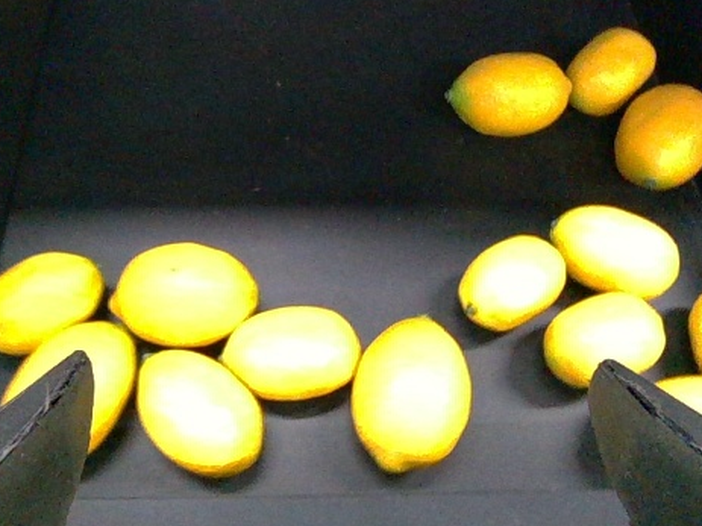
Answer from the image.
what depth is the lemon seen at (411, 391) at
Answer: 33.3 centimetres.
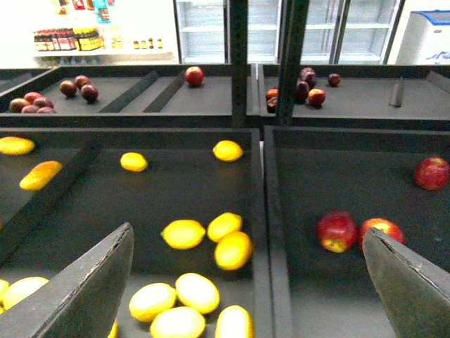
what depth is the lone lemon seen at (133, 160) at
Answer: 84.4 centimetres.
